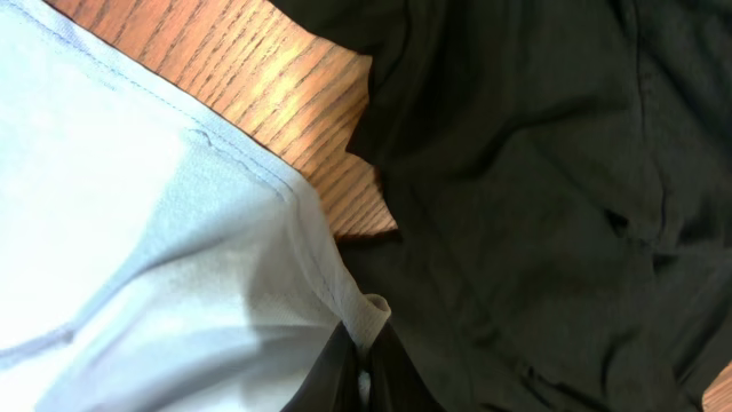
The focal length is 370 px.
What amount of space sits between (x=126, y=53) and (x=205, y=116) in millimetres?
45

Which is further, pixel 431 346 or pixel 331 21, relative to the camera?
pixel 431 346

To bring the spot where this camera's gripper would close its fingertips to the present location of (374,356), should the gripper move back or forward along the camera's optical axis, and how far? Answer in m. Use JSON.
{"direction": "back", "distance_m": 0.022}

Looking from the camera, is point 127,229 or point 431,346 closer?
point 127,229

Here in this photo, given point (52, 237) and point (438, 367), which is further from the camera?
point (438, 367)

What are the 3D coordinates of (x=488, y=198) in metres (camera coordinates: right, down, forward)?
(0.066, -0.003, 0.193)

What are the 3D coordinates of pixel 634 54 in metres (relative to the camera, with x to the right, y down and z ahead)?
(0.132, -0.073, 0.178)

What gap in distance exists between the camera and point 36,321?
0.636ft

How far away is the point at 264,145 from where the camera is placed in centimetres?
19.3

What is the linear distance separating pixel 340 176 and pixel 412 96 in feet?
0.188

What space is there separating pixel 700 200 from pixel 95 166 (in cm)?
31.7

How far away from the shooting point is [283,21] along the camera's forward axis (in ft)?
0.570

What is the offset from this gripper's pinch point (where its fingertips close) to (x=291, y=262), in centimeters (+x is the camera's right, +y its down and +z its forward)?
(-3.5, -0.6, 9.0)

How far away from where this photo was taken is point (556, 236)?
20.6 centimetres

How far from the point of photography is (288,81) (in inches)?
7.21

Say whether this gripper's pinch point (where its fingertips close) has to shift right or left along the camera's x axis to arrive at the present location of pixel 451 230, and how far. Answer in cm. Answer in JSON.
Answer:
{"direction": "right", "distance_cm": 4.8}

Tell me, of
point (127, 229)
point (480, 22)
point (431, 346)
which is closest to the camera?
point (480, 22)

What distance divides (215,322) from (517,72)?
0.193 meters

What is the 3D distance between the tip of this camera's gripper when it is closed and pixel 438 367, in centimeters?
16.8

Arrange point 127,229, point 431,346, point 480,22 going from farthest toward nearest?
point 431,346
point 127,229
point 480,22

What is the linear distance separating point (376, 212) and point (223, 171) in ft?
0.276

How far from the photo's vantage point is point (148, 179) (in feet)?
0.592

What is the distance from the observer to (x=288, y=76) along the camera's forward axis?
0.598 ft

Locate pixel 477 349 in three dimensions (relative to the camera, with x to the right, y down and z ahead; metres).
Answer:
(0.072, 0.091, 0.233)

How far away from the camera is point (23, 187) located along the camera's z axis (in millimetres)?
177

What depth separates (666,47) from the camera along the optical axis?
17.1cm

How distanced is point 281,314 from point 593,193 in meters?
0.168
